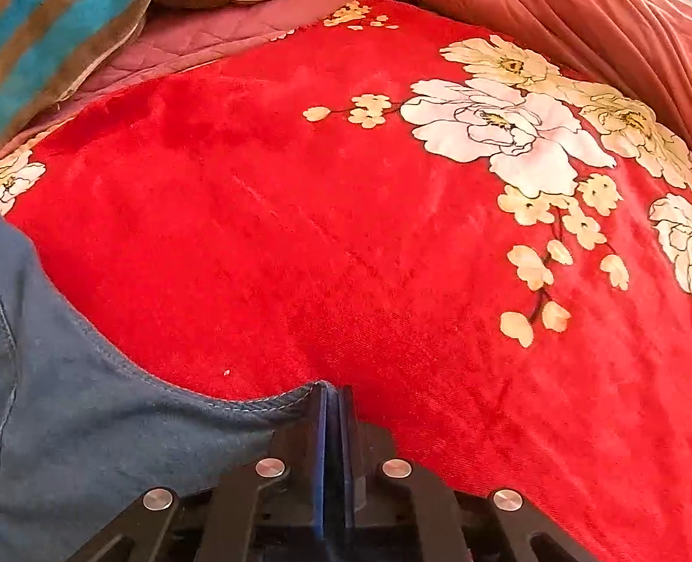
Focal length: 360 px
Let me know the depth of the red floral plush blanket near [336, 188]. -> 17.7 centimeters.
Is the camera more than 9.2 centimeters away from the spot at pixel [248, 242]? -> Yep.
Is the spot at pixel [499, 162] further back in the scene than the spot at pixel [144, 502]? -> Yep.
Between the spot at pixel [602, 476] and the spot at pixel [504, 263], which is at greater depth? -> The spot at pixel [504, 263].
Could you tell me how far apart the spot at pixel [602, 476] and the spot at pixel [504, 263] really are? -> 9.9 centimeters.
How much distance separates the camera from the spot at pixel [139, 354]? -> 12.3 centimeters.
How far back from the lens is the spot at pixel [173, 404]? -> 10.5 centimeters.
